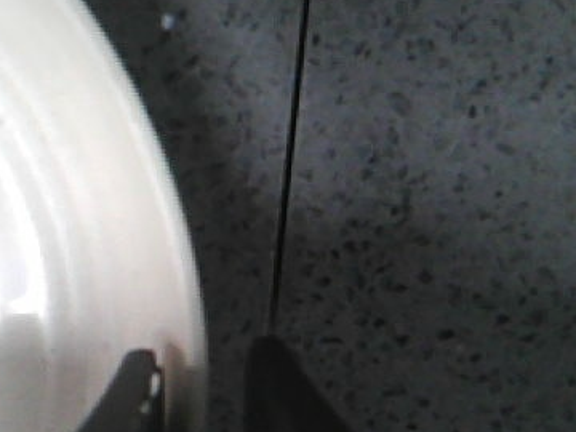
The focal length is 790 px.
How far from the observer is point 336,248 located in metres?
0.14

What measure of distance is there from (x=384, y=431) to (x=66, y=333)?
0.06 m

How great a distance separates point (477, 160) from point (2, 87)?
0.270 ft

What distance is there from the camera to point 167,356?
0.12m

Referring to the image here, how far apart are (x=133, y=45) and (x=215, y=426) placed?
0.07m

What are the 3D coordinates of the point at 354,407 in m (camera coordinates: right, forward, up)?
(0.012, 0.145, -0.034)

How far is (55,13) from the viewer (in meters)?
0.11

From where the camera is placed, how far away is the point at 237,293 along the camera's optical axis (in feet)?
0.47

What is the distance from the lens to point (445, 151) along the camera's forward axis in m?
0.14

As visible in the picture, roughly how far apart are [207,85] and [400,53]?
0.112 feet

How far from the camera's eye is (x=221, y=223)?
0.461 feet

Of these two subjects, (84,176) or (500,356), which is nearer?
(84,176)

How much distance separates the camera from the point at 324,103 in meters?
0.14

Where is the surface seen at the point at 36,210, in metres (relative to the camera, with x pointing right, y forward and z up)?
(-0.043, 0.131, 0.001)

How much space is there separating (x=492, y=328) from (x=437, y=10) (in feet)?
0.18

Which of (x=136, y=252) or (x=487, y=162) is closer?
(x=136, y=252)

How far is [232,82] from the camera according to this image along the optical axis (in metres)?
0.14

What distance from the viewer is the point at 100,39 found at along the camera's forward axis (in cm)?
10.8

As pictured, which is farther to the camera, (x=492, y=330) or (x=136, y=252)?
(x=492, y=330)

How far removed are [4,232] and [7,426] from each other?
34 mm

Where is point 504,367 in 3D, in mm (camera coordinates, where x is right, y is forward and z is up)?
(38, 145, -26)
